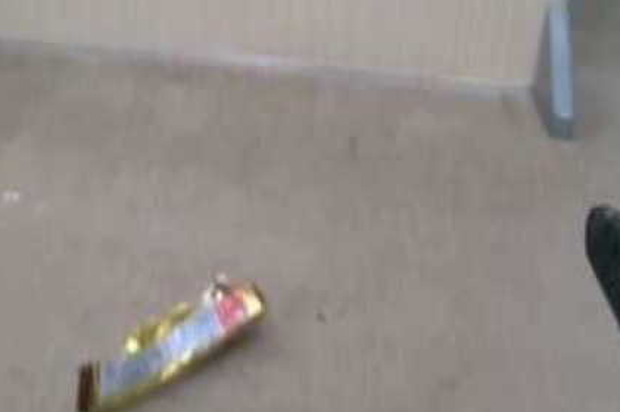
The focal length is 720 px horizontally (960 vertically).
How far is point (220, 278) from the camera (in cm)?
73.3
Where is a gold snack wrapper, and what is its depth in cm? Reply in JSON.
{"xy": [173, 347], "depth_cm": 67.5}
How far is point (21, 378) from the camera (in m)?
0.679
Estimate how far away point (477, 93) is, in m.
1.172
